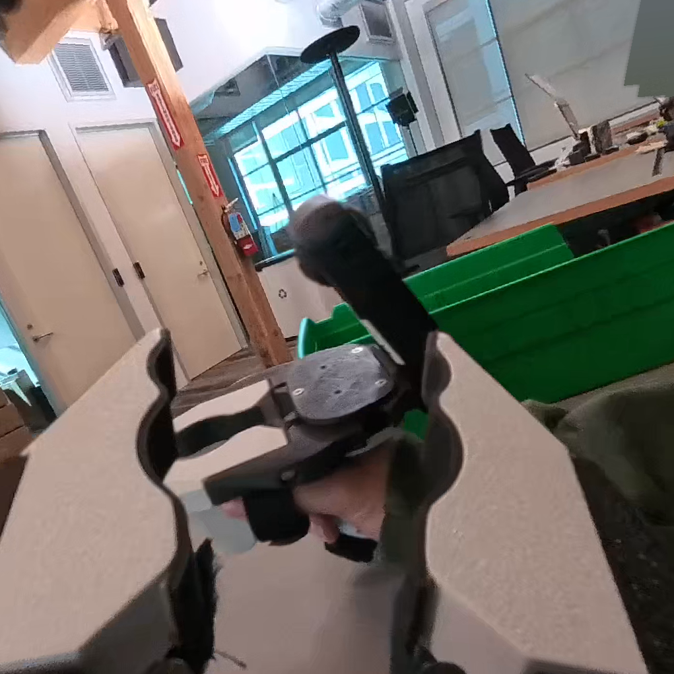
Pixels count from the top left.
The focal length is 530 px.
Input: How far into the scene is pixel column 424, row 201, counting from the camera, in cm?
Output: 222.0
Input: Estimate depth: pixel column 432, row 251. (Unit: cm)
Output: 232.9
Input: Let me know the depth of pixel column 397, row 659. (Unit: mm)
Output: 225
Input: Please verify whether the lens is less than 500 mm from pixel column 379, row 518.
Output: yes
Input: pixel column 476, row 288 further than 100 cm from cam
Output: no
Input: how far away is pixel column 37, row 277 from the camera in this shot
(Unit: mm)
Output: 4040
